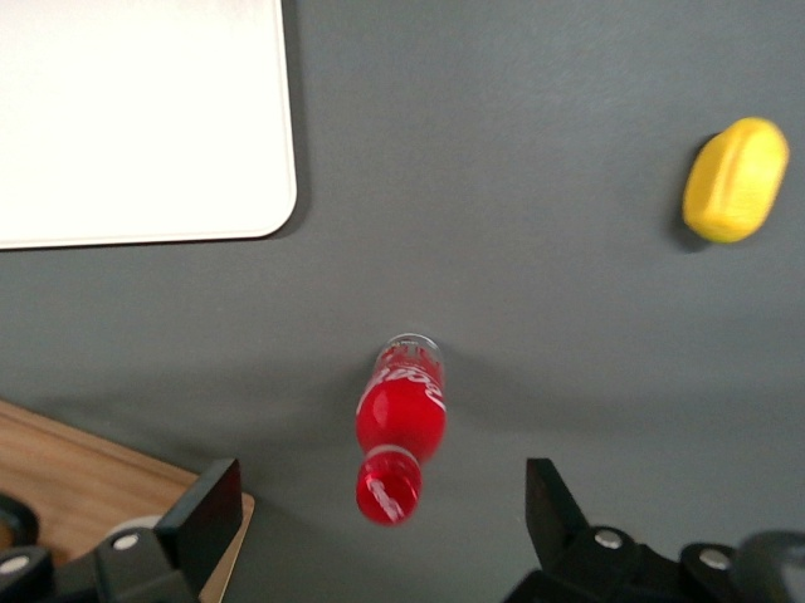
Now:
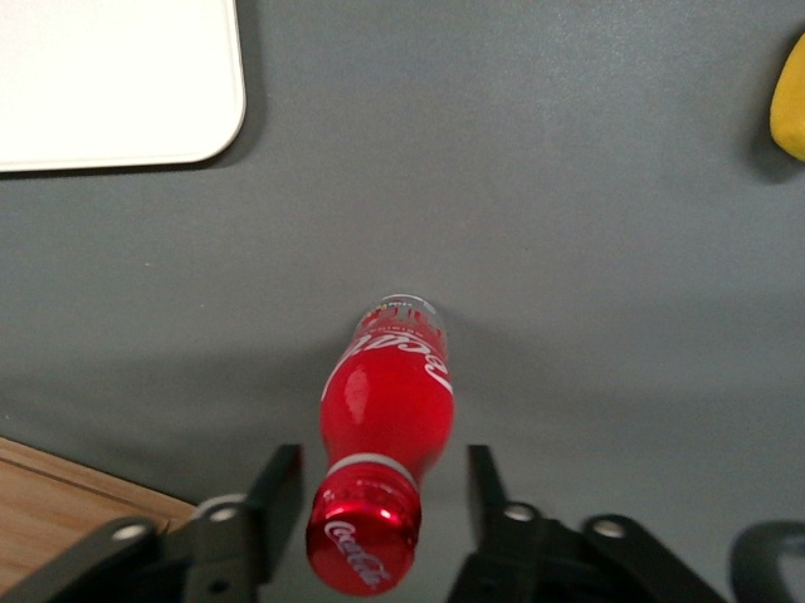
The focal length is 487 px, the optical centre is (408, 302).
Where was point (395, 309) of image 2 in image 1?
[406, 347]
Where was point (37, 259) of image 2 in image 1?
[136, 305]
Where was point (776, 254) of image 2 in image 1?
[694, 304]
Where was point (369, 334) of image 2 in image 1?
[387, 368]
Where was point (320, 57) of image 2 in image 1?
[351, 160]
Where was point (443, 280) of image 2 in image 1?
[441, 323]
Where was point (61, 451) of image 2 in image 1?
[146, 450]
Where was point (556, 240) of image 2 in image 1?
[527, 293]
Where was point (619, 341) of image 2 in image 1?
[576, 368]
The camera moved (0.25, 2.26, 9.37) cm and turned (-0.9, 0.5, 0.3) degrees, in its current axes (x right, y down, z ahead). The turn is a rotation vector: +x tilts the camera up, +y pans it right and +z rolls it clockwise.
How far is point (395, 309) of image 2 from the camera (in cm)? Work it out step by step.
Same point in image 1: (406, 347)
Lens distortion: small
With the camera's turn undone = (406, 347) rotated by (0.9, -0.5, -0.3) degrees = (402, 339)
Shift in y = 339 - 309 = 30 px
Pixels from centre = 339 - 302 = 37 px
Depth = (focal length * move down - pixels from centre * move ahead) / shift = (487 * 2.26 - 37 * 9.37) / 30 = (1100.62 - 346.69) / 30 = 753.93 / 30 = 25.1 cm
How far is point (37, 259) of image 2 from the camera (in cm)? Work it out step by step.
Same point in image 1: (136, 305)
Lens distortion: small
With the camera's turn undone = (136, 305) rotated by (0.9, -0.5, -0.3) degrees = (130, 299)
Shift in x = 130 - 37 = 93 px
Pixels from centre = 130 - 408 = -278 px
Depth = (focal length * move right - pixels from centre * move ahead) / shift = (487 * 0.25 - (-278) * 9.37) / 93 = (121.75 - (-2604.86)) / 93 = 2726.61 / 93 = 29.3 cm
